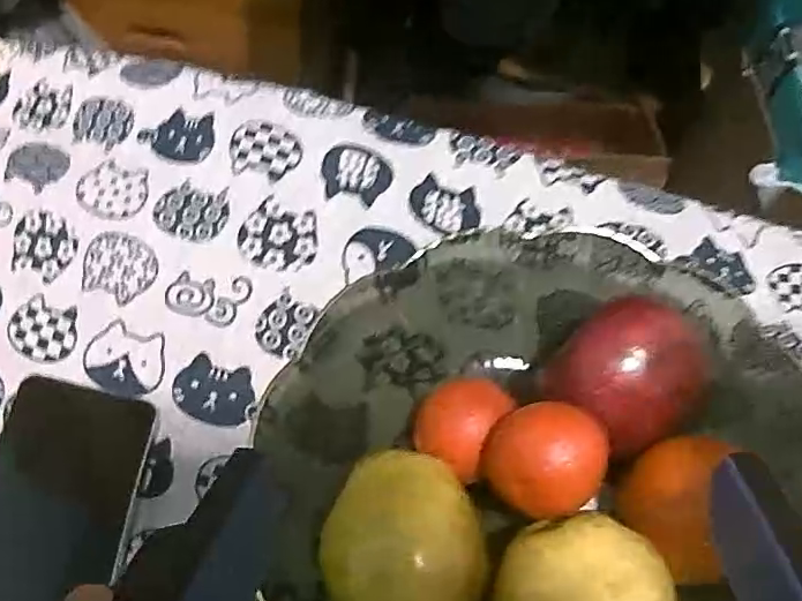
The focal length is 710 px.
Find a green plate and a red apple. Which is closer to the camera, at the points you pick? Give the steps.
Green plate: pixel (383, 324), depth ≈ 33.9 cm
Red apple: pixel (631, 376), depth ≈ 27.5 cm
Compare the depths: 27.5 < 33.9
Closer: red apple
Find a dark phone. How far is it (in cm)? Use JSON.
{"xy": [60, 509], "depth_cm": 24.9}
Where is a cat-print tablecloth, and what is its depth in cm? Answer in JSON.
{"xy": [95, 232], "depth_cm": 32.9}
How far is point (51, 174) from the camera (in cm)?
33.3
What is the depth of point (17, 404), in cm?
27.1
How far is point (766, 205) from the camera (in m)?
0.547
